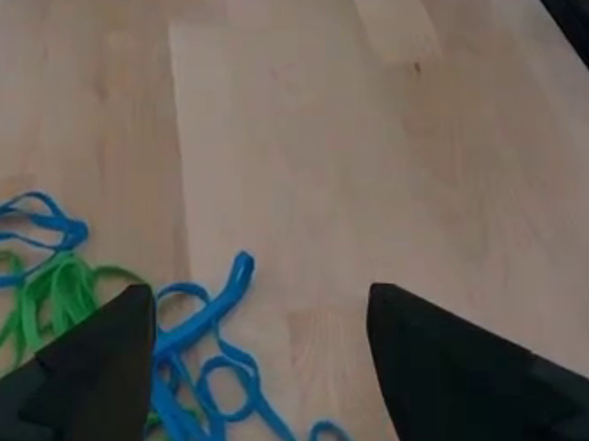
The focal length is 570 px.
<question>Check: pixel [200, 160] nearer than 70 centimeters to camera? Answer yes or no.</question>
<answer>yes</answer>
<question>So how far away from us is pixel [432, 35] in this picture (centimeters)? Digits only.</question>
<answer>37.7</answer>
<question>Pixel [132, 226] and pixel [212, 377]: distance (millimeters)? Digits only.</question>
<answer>94</answer>
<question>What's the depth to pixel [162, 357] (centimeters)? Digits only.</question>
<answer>25.1</answer>
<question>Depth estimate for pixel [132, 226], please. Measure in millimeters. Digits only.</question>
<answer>296</answer>
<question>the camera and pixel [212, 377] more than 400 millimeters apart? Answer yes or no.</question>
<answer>no</answer>
